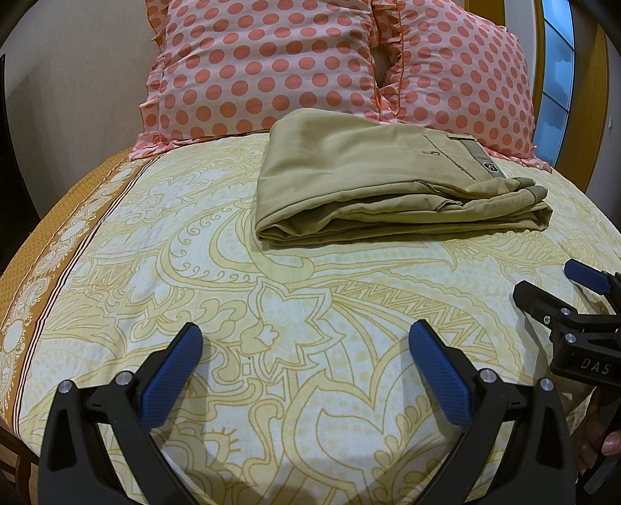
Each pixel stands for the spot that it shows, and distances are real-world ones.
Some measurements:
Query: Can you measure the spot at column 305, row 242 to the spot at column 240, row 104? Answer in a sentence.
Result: The distance is about 12.9 in.
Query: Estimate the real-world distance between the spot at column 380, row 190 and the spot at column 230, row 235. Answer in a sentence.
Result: My estimate is 4.3 in.
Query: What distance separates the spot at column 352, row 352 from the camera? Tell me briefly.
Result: About 4.4 in from the camera.
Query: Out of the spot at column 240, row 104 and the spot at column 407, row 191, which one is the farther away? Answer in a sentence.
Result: The spot at column 240, row 104 sits farther back.
